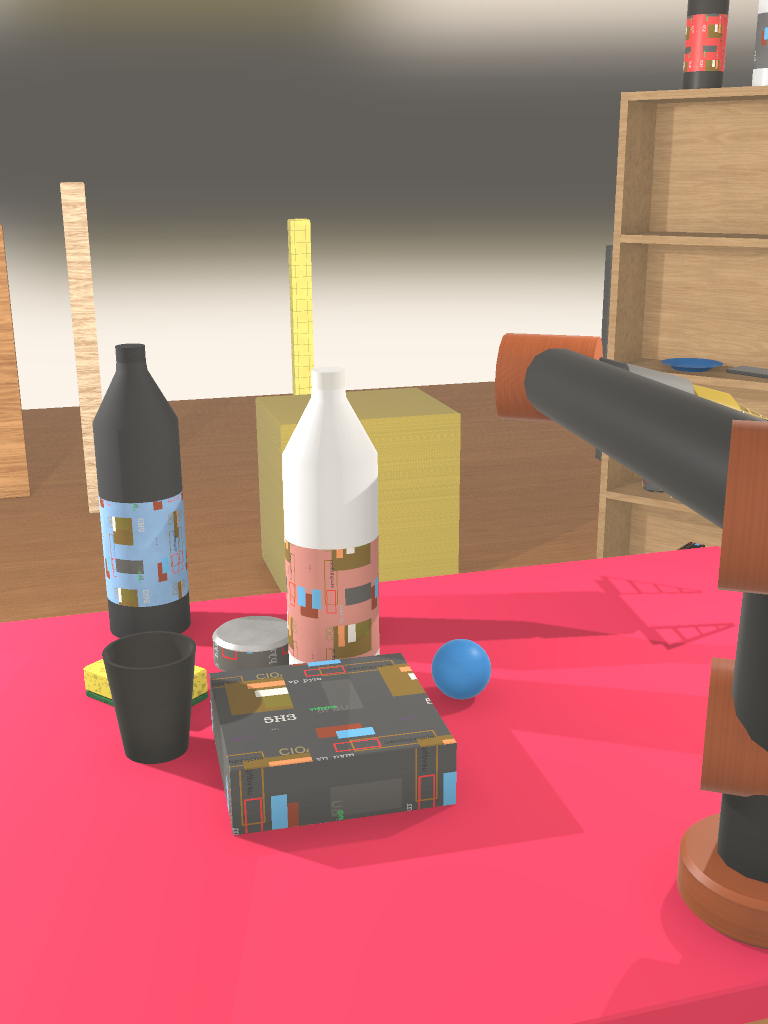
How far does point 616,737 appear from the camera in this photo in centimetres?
98.3

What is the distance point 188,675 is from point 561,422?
396 mm

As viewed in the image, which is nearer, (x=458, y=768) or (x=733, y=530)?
(x=733, y=530)

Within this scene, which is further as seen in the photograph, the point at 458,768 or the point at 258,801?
the point at 458,768

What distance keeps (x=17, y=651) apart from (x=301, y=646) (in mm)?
334

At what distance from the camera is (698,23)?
2408 mm

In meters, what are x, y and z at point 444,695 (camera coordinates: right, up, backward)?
(0.058, -0.176, -1.063)

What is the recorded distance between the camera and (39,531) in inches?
138.89

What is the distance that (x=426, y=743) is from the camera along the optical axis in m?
0.862

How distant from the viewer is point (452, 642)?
104.6 centimetres

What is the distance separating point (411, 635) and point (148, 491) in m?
0.319

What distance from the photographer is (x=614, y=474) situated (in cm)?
277.5

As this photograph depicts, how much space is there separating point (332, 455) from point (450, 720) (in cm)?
26.6

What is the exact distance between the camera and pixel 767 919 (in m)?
0.705

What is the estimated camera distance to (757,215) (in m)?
2.540

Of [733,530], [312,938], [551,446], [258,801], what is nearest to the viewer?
[733,530]

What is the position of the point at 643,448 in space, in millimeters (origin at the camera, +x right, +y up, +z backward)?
(174, 43, -742)
